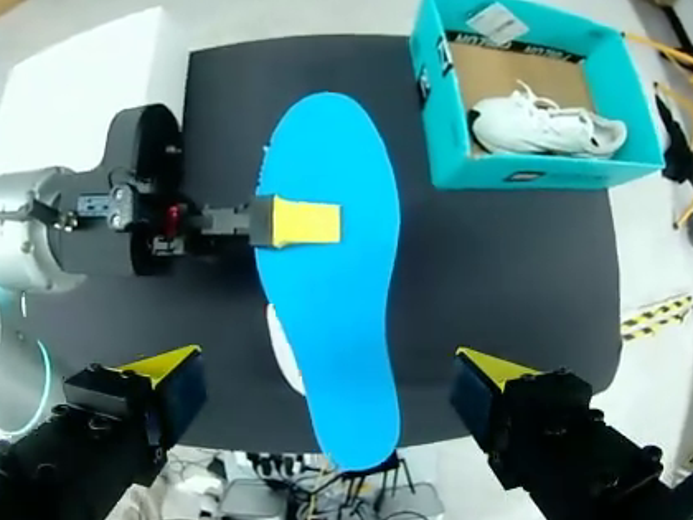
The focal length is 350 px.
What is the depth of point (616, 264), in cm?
50.7
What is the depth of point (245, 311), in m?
0.507
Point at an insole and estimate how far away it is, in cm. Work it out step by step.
Location: (334, 288)
Edges: (261, 282), (390, 281)
Span in pixels = √((390 − 261)² + (282 − 281)²) = 129 px
Physical span ≈ 7.7 cm
Depth = focal length × physical span / span in pixels = 350 × 7.7 / 129 = 20.9 cm
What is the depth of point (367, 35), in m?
0.565
